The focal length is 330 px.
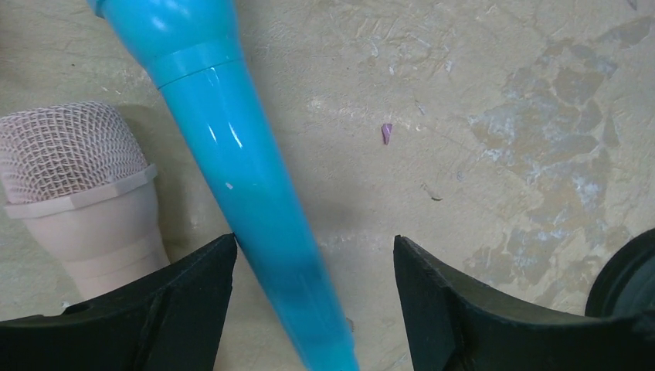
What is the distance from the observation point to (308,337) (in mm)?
157

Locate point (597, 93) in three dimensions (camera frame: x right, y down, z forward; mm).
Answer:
(150, -54, 186)

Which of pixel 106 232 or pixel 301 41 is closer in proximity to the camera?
pixel 106 232

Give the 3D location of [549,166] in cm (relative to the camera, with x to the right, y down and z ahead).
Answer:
(12.7, -1.3, 19.2)

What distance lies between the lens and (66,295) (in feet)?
0.542

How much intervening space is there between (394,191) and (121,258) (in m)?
0.129

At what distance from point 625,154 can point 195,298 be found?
246 millimetres

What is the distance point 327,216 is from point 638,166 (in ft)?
0.640

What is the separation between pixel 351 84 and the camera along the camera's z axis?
0.535 ft

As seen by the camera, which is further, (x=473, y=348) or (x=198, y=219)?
(x=198, y=219)

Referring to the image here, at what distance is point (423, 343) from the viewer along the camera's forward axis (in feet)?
0.340

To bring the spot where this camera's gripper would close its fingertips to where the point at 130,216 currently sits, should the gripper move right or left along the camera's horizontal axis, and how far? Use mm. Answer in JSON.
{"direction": "left", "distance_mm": 69}

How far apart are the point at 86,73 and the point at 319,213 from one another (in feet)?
0.405

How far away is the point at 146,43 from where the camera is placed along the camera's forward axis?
4.38 inches

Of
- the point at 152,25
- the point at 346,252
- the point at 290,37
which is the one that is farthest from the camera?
the point at 346,252

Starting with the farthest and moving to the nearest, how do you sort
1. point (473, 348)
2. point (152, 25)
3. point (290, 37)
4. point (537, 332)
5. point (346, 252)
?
point (346, 252), point (290, 37), point (152, 25), point (473, 348), point (537, 332)

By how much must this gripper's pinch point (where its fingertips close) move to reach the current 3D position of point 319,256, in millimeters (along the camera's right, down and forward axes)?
(2, 8, 8)

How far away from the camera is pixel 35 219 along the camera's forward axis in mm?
112

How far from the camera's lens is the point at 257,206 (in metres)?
0.133

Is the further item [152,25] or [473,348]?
[152,25]

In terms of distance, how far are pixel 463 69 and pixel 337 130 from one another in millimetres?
73

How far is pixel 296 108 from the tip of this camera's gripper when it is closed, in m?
0.065

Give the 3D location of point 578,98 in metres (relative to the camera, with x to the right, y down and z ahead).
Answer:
(0.139, -0.051, 0.185)

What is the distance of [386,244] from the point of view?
18.7cm

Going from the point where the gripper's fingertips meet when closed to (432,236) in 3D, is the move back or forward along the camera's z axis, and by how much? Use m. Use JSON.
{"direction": "forward", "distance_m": 0.042}

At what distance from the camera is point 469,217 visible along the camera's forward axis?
19.2 cm

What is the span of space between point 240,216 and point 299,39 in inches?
3.39
